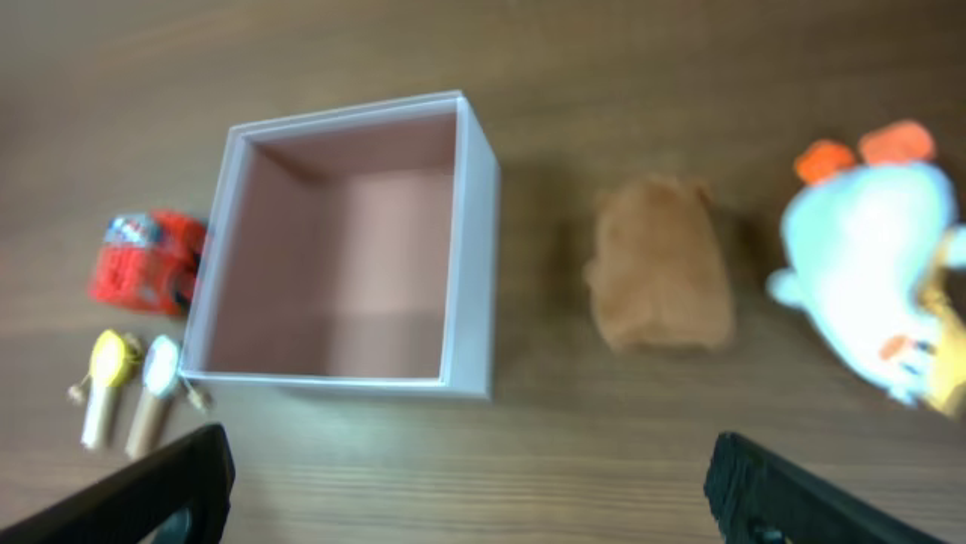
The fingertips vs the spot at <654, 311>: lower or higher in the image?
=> lower
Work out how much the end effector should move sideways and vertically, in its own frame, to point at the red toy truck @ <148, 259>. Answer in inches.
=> left: 11.1 in, down: 3.6 in
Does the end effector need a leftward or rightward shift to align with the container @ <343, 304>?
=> left
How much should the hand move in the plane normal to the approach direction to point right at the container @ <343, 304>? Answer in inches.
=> left: 4.5 in, down: 4.9 in
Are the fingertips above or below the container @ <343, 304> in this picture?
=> below
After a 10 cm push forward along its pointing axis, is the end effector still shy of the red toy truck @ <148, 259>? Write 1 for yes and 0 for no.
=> 1
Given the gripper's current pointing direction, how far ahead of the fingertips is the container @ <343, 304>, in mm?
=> around 288 mm
